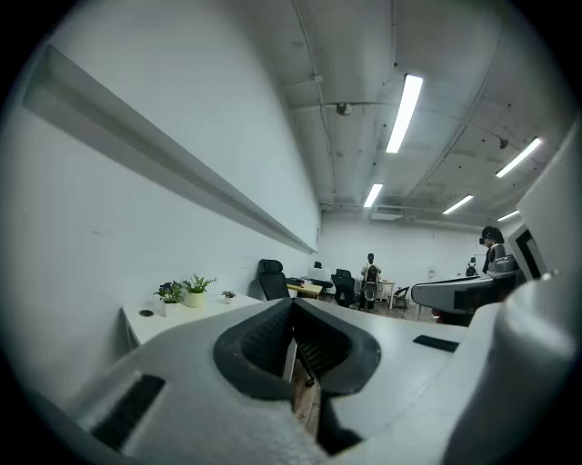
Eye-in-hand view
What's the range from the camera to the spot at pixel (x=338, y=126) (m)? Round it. 1.86 m
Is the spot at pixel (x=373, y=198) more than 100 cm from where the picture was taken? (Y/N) Y
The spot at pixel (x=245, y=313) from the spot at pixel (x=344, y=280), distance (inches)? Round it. 113 in
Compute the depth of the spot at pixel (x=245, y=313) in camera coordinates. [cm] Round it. 8 cm
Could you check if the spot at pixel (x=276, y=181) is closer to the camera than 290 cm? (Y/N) Y
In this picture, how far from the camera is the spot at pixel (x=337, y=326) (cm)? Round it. 6 cm
